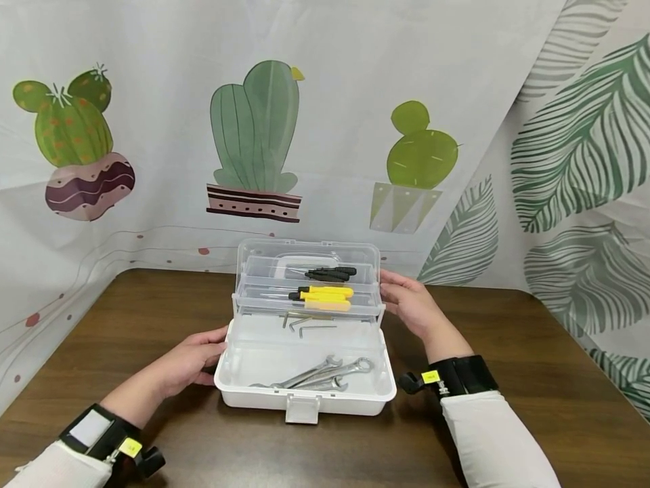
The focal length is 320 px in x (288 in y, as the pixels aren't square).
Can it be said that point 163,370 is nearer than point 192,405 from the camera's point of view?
Yes

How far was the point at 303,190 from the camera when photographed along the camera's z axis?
0.626 m

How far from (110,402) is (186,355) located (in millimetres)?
105

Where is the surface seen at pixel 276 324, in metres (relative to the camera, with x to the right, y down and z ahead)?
(-0.089, 0.164, 0.592)

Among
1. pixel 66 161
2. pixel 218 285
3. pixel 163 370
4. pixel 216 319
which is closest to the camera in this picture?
pixel 163 370

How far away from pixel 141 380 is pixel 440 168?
59.9 cm

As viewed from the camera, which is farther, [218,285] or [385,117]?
[218,285]

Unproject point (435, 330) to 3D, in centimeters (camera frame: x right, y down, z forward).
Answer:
(16.7, 14.6, 51.0)

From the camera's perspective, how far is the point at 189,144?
1.832 feet

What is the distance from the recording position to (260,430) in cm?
47.0

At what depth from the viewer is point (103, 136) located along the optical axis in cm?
50.8

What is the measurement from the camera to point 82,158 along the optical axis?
492 millimetres

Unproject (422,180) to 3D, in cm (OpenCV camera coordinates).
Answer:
(17.7, -13.0, 61.8)

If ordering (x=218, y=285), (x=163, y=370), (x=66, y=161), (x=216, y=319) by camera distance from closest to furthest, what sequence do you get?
(x=163, y=370) < (x=66, y=161) < (x=216, y=319) < (x=218, y=285)

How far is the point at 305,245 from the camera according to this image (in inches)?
25.00

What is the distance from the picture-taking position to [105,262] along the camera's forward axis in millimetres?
681

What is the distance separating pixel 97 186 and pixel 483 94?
660 mm

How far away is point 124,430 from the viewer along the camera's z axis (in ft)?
1.221

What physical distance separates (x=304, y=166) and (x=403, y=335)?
41.8cm

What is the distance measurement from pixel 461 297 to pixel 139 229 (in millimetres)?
724

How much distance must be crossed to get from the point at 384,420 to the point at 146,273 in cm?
61.4

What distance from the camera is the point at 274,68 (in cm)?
48.5

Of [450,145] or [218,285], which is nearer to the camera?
[450,145]
